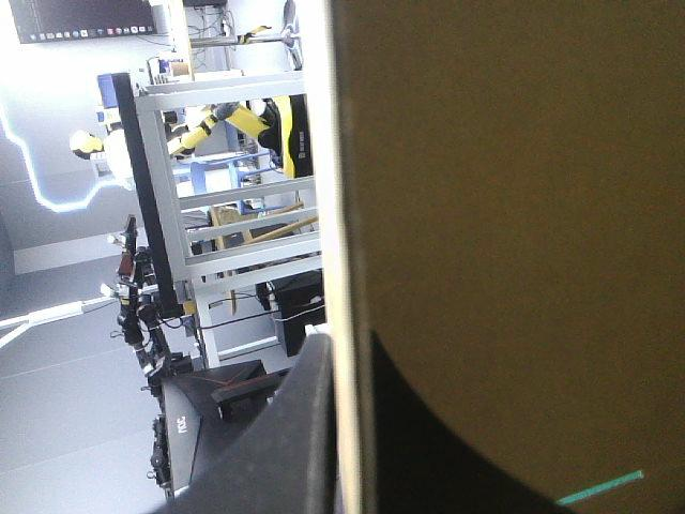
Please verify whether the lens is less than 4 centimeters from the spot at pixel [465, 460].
no
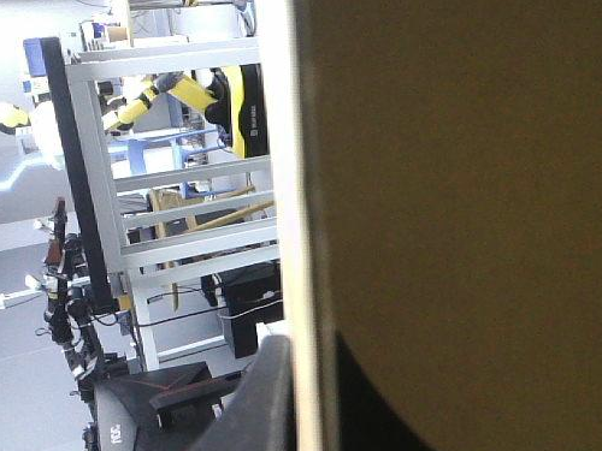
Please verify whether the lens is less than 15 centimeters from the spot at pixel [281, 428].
yes
